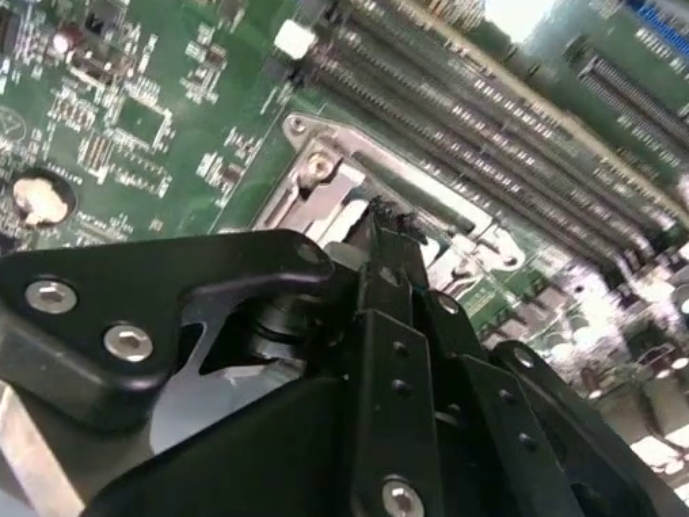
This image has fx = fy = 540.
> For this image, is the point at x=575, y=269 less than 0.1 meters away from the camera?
No.
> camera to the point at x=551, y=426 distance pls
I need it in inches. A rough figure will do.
4 inches.
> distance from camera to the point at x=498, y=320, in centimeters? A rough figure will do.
22 centimeters.
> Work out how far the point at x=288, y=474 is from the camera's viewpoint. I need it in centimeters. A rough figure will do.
7 centimeters.
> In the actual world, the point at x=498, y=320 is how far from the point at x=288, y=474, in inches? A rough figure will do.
7 inches.
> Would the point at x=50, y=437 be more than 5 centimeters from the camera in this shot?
Yes.
